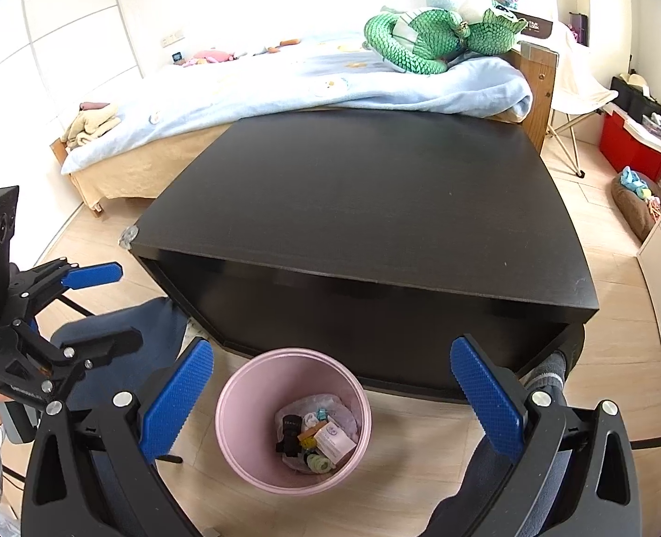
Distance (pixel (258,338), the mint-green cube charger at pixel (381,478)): not visible
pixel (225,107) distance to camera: 57 centimeters
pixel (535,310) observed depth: 20 centimeters
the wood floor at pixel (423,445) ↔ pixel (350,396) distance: 21 centimeters
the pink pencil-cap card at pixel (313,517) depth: no pink pencil-cap card in this image
